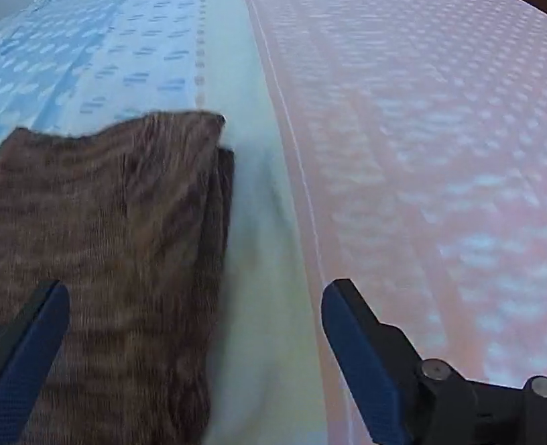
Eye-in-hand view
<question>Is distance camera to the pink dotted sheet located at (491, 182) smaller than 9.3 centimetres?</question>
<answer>No</answer>
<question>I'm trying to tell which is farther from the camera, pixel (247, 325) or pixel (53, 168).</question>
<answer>Pixel (53, 168)</answer>
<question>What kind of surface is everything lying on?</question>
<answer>It looks like a patterned sheet or cloth with pink, pale and bluish areas.</answer>
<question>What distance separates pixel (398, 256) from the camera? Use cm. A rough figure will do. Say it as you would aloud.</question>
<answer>Twenty-one centimetres</answer>
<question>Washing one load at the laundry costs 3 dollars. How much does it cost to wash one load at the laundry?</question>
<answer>It costs 3 dollars to wash one load.</answer>
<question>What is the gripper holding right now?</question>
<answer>Nothing that can be seen</answer>
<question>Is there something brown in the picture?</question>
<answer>Yes, there is a brown piece of fabric on the left.</answer>
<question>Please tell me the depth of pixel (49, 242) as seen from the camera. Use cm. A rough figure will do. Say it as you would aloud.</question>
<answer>Twenty-three centimetres</answer>
